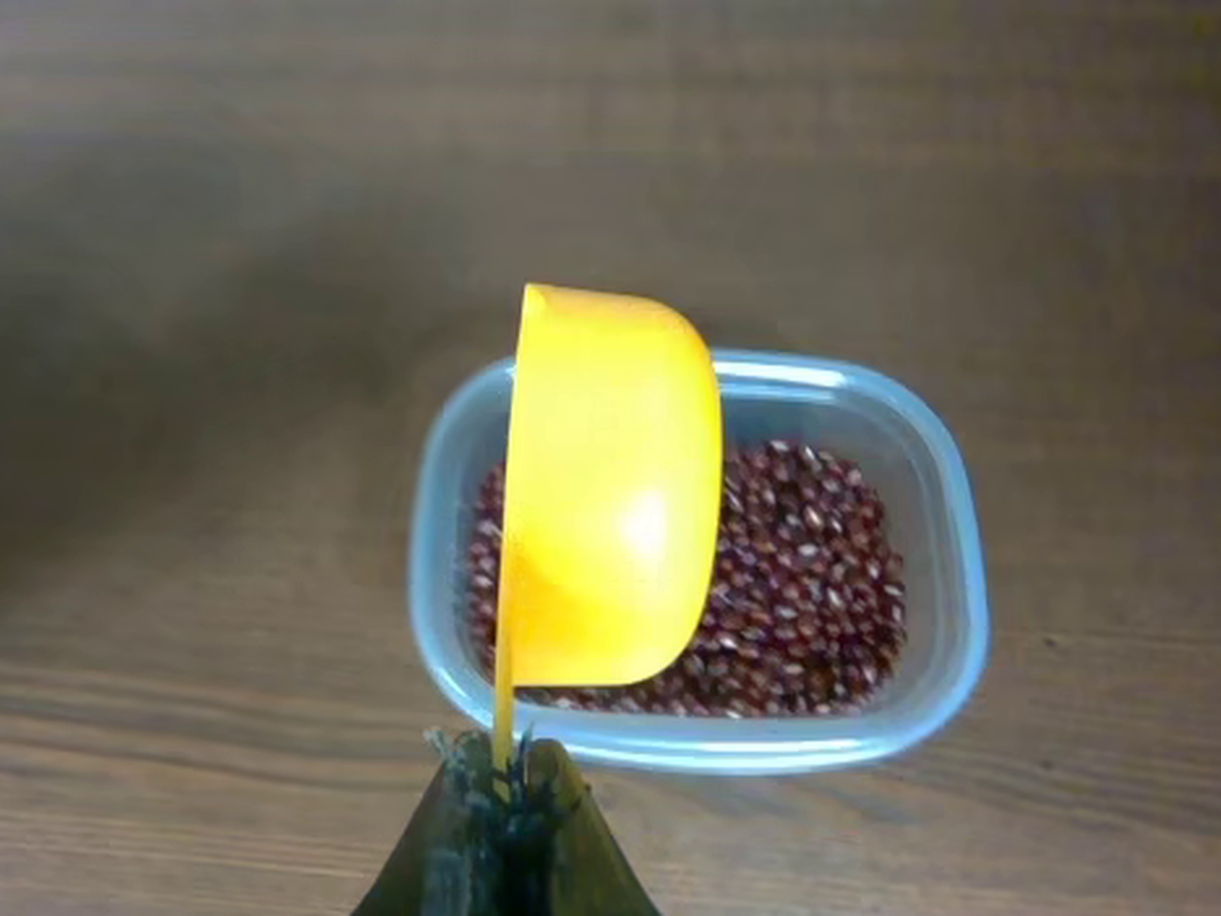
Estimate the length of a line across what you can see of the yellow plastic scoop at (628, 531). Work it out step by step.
True size ≈ 2.8 cm
Opposite edges: (506, 525), (717, 537)
Size in the image = √((717 − 506)² + (537 − 525)²) = 211 px
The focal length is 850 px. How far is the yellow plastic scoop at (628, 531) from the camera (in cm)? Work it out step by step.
Distance from the camera = focal length × true size / size in the image = 850 × 2.8 / 211 = 11.3 cm
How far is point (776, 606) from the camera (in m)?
0.261
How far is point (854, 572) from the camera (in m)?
0.265
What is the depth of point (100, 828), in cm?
28.4
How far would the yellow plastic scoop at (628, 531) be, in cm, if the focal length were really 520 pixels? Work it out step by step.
Distance from the camera = focal length × true size / size in the image = 520 × 2.8 / 211 = 6.9 cm
